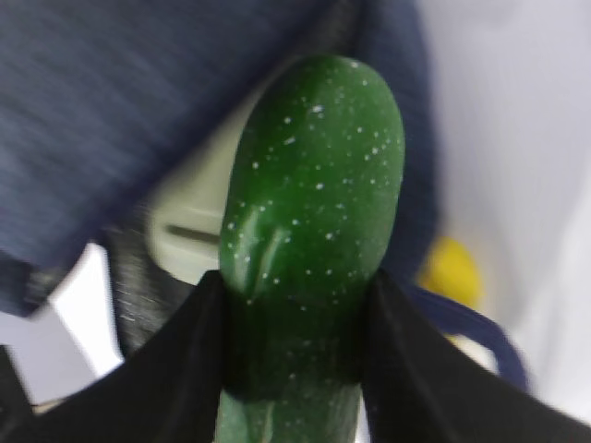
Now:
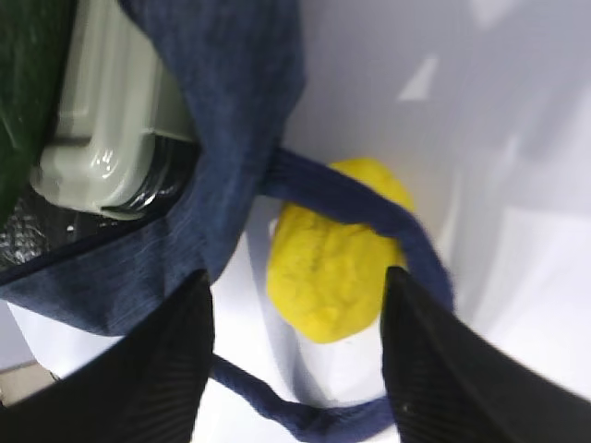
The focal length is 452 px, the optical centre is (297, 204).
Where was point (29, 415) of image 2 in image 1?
on the gripper
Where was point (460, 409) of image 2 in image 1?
on the gripper
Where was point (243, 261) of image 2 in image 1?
hidden
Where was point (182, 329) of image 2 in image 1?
on the gripper
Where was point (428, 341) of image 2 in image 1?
on the gripper
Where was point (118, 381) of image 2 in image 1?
on the gripper
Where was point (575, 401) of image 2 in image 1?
on the gripper
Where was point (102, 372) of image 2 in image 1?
on the gripper
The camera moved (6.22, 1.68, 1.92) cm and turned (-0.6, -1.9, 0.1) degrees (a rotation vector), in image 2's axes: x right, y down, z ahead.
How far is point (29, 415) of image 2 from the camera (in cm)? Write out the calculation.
In image 1: it moves with the camera, so can't triangulate
Depth ≈ 6.1 cm
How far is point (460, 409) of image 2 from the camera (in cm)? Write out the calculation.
In image 1: it moves with the camera, so can't triangulate
Depth ≈ 6.7 cm
